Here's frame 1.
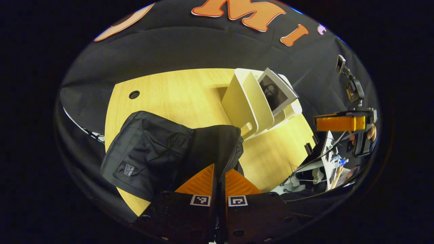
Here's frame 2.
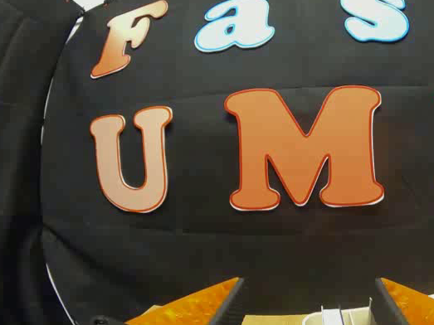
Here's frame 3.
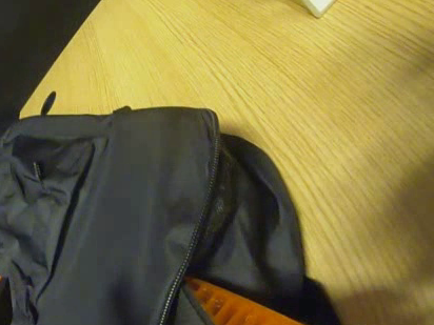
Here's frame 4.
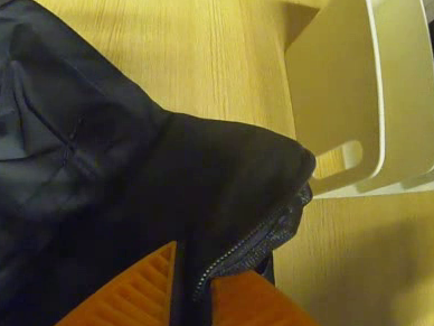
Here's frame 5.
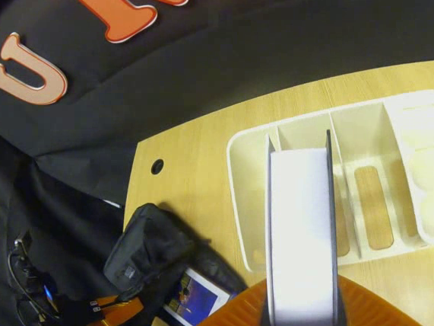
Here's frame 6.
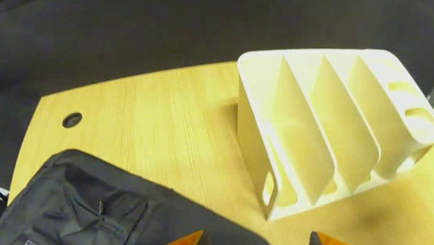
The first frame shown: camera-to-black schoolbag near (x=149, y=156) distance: 25.4 cm.
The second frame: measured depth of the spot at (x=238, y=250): 66.5 cm.
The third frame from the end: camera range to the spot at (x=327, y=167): 39.9 cm.
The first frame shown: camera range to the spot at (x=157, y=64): 38.8 cm.
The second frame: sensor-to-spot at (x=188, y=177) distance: 68.4 cm.
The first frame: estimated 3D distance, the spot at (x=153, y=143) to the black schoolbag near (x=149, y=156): 4.5 cm.
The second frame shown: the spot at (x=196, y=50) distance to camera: 68.4 cm.
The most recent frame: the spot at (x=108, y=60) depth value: 59.4 cm.
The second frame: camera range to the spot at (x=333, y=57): 55.6 cm.
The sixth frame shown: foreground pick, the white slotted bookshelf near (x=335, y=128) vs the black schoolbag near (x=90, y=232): The black schoolbag.
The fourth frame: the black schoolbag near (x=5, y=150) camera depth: 26.0 cm.
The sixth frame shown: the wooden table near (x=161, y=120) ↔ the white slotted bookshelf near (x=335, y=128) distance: 36.0 cm.
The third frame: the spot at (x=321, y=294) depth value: 18.3 cm.
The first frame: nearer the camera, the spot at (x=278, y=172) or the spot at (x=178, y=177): The spot at (x=178, y=177).
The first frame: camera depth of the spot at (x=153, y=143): 27.2 cm.
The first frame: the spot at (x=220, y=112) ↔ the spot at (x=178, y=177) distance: 32.6 cm.
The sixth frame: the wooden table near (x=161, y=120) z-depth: 54.8 cm.
